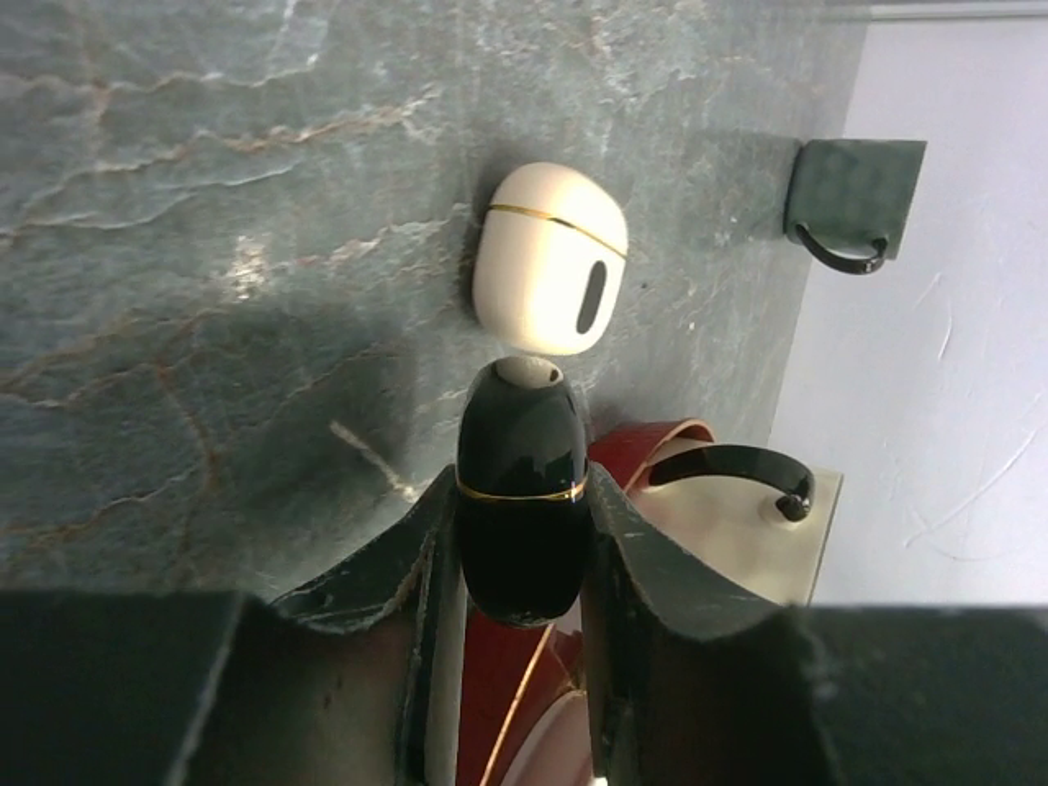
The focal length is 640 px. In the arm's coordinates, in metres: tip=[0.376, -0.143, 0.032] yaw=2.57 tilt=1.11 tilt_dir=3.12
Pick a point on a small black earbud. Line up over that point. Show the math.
Small black earbud: at (521, 511)
Spot straight below the gripper: (443, 451)
Offset right in the picture: about -0.031 m, ignoring height (the point only appears right of the landing spot because of the viewpoint)
Offset up in the picture: about 0.013 m, ignoring height (the point only appears below the landing spot because of the viewpoint)
Picture right, in the arm's axes = (cos(yaw), sin(yaw)) = (cos(2.57), sin(2.57)) = (-0.841, 0.541)
Picture up, in the arm's axes = (-sin(yaw), cos(yaw)) = (-0.541, -0.841)
Move = offset right * picture right + offset up * picture up = -0.031 * (-0.841, 0.541) + 0.013 * (-0.541, -0.841) = (0.019, -0.028) m
Goal = tip + move = (0.376, -0.143) + (0.019, -0.028) = (0.395, -0.171) m
Length of the move = sqrt(0.019^2 + (-0.028)^2) = 0.034 m
Lined up to begin with (within 0.02 m)? 0.034 >= 0.02, so no
